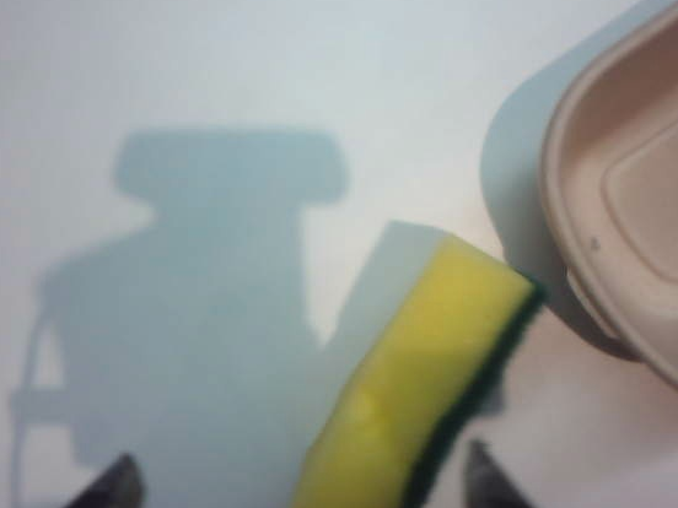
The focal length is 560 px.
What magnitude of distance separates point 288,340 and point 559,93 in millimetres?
138

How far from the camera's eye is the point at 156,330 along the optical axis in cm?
22.4

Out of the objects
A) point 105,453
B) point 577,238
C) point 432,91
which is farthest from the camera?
point 105,453

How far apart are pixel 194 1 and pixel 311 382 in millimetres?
154

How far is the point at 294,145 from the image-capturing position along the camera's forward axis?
21.5 cm

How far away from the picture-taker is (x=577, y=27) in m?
0.202

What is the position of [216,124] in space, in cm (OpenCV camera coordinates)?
(-4.7, -5.0, 21.7)

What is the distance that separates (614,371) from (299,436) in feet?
0.403

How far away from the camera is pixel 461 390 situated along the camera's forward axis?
16.6 cm

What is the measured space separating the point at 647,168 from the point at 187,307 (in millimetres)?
182

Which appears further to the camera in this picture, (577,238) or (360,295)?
(360,295)

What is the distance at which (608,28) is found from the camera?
201 mm

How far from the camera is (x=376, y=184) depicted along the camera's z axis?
212 mm

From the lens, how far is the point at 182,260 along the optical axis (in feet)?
0.727

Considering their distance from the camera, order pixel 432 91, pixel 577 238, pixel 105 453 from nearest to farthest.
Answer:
pixel 577 238, pixel 432 91, pixel 105 453

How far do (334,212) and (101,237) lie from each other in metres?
0.093

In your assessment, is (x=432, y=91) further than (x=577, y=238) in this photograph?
Yes

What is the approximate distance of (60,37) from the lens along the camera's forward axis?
0.221 meters

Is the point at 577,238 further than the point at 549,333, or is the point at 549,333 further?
the point at 549,333

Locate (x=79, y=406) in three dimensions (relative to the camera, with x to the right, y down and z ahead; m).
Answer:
(-0.104, 0.061, 0.229)

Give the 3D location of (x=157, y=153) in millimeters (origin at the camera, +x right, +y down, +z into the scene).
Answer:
(-71, -39, 220)

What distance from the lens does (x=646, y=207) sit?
8.00 inches

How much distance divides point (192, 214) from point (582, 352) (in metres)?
0.159
